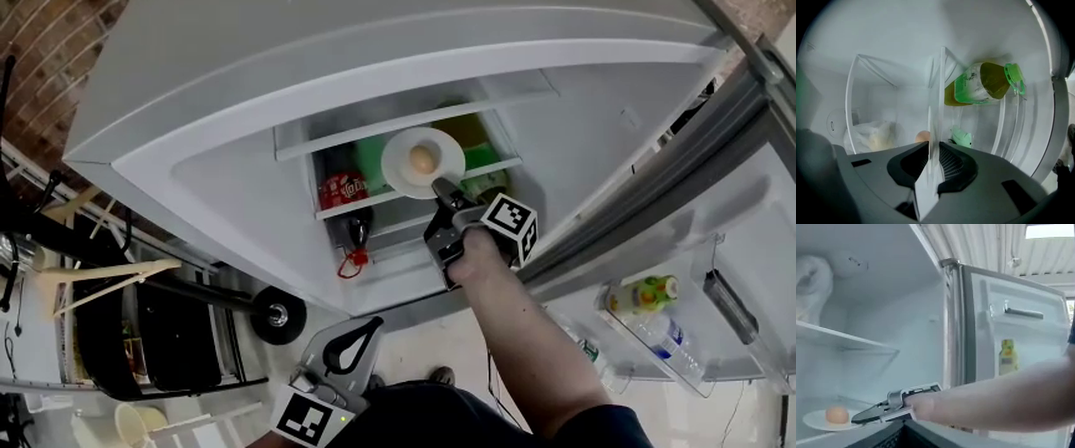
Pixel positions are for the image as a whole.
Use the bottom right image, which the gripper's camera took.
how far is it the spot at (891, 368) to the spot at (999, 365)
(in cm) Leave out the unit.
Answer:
32.0
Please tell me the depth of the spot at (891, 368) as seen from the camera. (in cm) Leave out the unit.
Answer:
49.8
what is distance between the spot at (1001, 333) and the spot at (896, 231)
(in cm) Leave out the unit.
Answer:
38.0
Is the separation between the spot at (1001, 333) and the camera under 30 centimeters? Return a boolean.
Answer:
false
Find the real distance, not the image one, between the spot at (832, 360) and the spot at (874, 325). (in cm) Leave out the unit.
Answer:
22.4
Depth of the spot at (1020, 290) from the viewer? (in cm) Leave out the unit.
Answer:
51.8
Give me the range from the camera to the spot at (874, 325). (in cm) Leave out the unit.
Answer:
55.4
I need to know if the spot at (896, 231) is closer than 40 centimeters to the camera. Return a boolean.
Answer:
true
